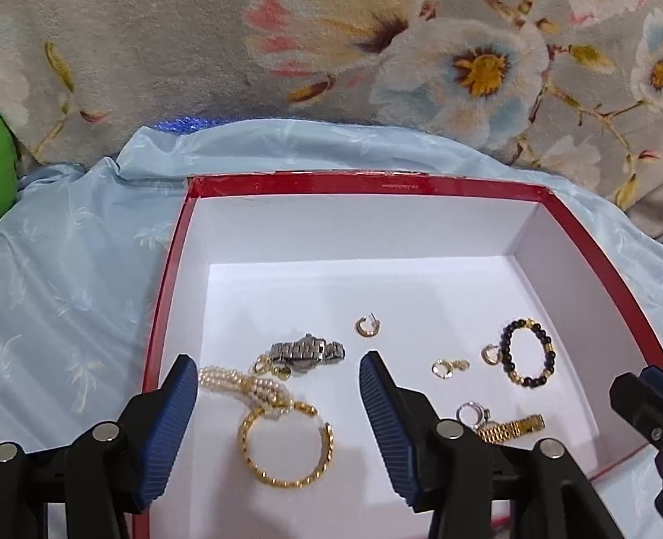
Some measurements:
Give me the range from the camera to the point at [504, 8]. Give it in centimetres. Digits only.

27.5

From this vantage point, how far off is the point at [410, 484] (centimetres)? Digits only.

6.9

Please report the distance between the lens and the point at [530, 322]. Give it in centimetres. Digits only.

29.5

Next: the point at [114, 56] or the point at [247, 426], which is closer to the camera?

point at [247, 426]

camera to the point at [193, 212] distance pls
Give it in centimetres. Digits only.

24.5

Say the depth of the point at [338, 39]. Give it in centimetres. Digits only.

31.5

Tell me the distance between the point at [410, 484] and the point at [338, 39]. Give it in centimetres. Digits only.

36.9

